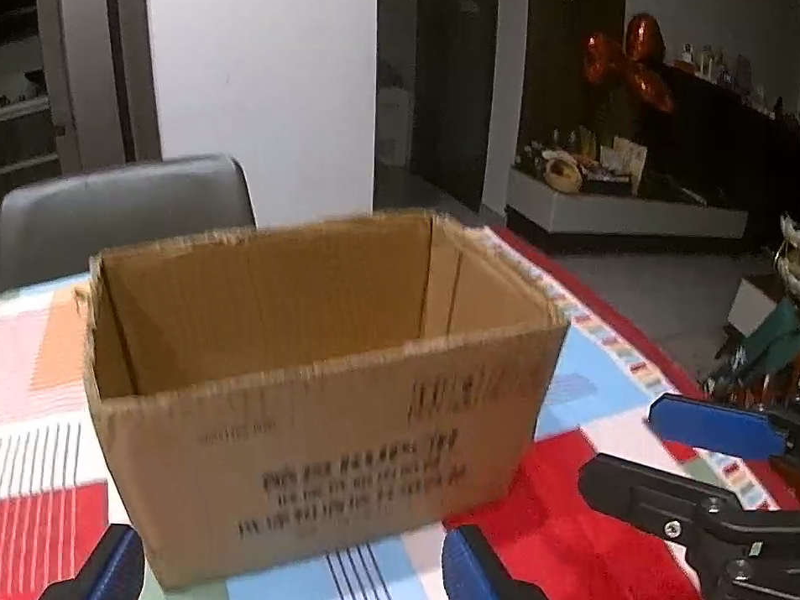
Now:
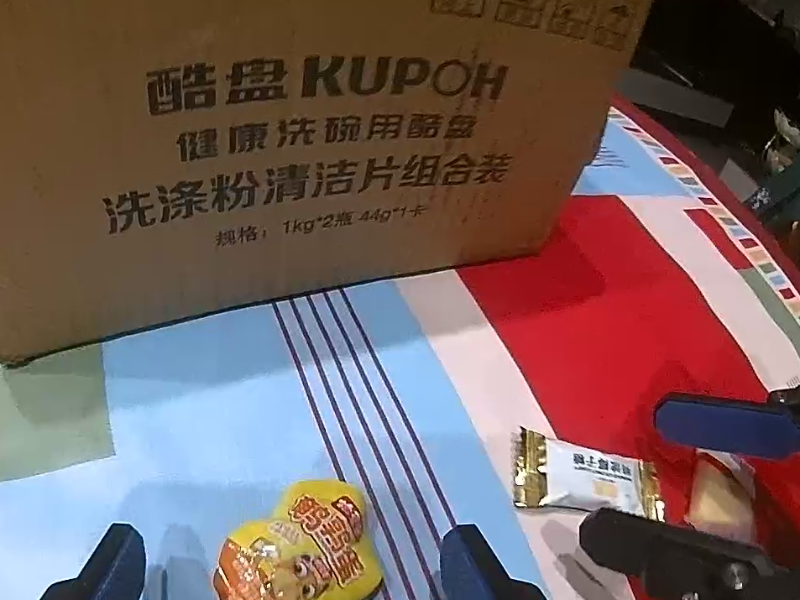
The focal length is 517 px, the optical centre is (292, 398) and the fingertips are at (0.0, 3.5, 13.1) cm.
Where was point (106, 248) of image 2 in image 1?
[236, 542]
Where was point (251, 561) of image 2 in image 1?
out of view
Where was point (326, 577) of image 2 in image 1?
out of view
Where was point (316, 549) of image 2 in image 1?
out of view
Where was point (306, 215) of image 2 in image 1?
[345, 517]
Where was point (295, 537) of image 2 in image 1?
out of view
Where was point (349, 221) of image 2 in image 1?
[370, 515]
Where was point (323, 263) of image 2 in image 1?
[357, 533]
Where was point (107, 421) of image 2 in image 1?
out of view
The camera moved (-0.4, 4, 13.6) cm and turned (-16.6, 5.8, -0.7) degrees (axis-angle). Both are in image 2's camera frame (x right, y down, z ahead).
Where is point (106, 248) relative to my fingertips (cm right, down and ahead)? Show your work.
In image 1: (236, 542)
Lens distortion: too large to triangulate
Depth by eye ≈ 13.7 cm
Right of the camera ≈ -5.3 cm
Down from the camera ≈ -4.3 cm
From the fingertips = (right, down, depth) - fingertips = (-5.3, -4.3, 13.7) - (0.0, 3.5, 13.1) = (-5.3, -7.8, 0.6) cm
Would the fingertips close on that exact spot? no
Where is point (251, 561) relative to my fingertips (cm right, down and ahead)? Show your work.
In image 1: out of view, so can't triangulate
Depth by eye ≈ 11.8 cm
Right of the camera ≈ -1.0 cm
Down from the camera ≈ 3.9 cm
From the fingertips = (right, down, depth) - fingertips = (-1.0, 3.9, 11.8) - (0.0, 3.5, 13.1) = (-1.0, 0.4, -1.3) cm
Would the fingertips close on that exact spot? yes
